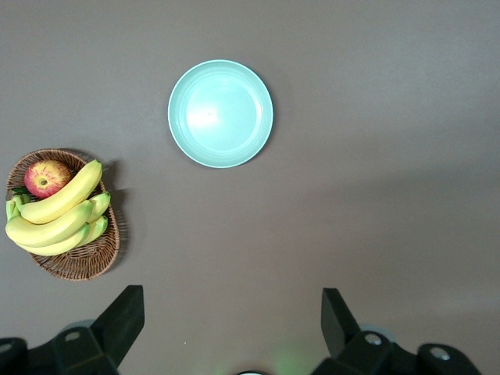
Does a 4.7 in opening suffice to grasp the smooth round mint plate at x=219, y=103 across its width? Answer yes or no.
no

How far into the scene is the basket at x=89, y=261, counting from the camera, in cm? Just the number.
64.5

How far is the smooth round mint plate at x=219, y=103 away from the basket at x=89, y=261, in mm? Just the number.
434

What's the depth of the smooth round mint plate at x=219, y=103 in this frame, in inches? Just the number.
22.9

